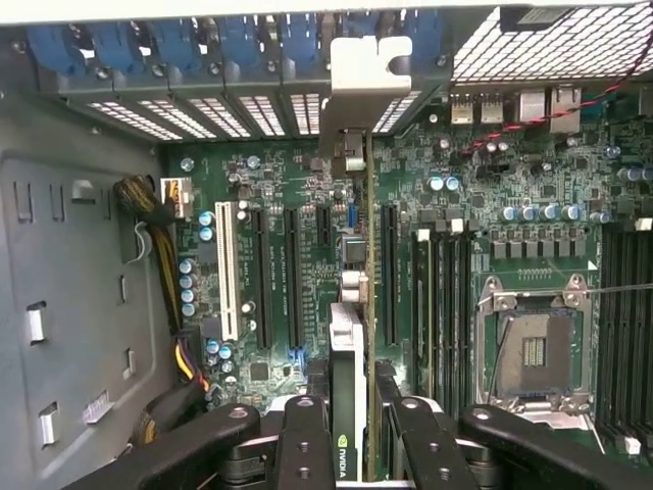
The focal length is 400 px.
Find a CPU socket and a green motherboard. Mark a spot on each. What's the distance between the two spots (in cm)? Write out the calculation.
CPU socket: at (532, 346), depth ≈ 26.6 cm
Green motherboard: at (306, 184), depth ≈ 25.7 cm
Difference across the image ≈ 18.4 cm
Depth difference = 26.6 − 25.7 = 0.9 cm
Distance = √(difference across the image² + depth difference²) = √(18.4² + 0.9²) = 18.4 cm
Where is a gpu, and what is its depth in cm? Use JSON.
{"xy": [351, 336], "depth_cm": 14.0}
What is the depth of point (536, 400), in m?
0.27
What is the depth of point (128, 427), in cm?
20.4
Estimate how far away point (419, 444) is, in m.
0.09
